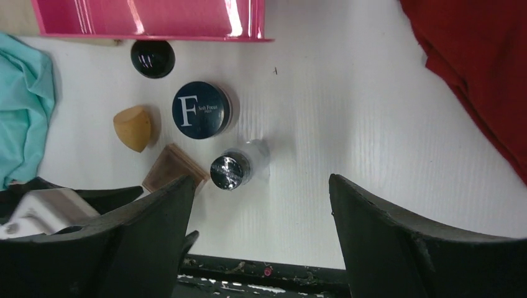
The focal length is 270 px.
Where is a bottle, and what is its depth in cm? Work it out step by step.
Location: (242, 161)
Endpoints: (232, 148), (248, 180)
Span in pixels = sqrt((248 - 232)**2 + (180 - 148)**2) = 36 px
True span ~ 3.2 cm
Depth = focal length * true span / span in pixels = 270 * 3.2 / 36 = 24.0 cm
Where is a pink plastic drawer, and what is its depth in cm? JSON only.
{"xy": [198, 20], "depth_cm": 19.0}
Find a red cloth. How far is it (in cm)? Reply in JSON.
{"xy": [471, 31], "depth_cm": 22.5}
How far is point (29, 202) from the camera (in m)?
0.15
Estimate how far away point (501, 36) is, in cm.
22.0
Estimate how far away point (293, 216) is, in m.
0.31
